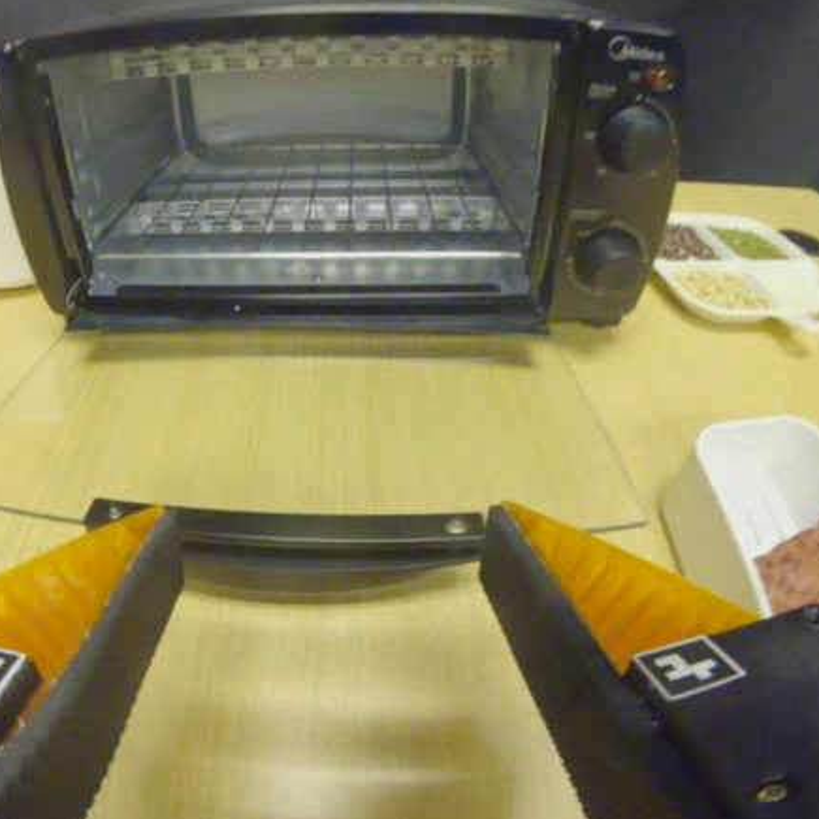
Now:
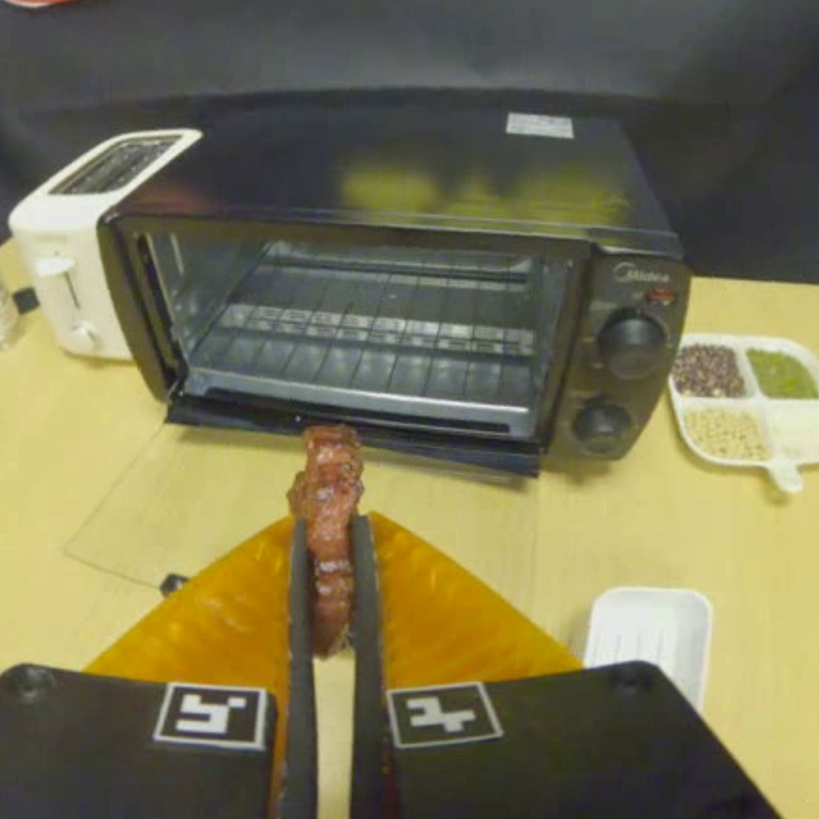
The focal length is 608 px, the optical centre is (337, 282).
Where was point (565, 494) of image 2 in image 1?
[576, 365]
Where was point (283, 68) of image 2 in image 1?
out of view
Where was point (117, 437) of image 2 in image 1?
[4, 371]
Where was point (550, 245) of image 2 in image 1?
[529, 28]
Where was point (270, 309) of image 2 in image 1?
[183, 204]
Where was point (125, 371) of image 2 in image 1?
[10, 300]
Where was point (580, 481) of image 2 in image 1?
[587, 350]
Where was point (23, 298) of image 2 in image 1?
out of view
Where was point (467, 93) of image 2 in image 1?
hidden
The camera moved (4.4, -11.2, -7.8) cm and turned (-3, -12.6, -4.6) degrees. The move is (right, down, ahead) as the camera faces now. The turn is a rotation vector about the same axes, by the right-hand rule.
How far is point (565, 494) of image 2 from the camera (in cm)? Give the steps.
In image 1: (576, 365)
Lens distortion: too large to triangulate
Depth by eye ≈ 36.1 cm
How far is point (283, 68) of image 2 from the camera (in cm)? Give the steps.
In image 1: out of view, so can't triangulate
Depth by eye ≈ 62.8 cm
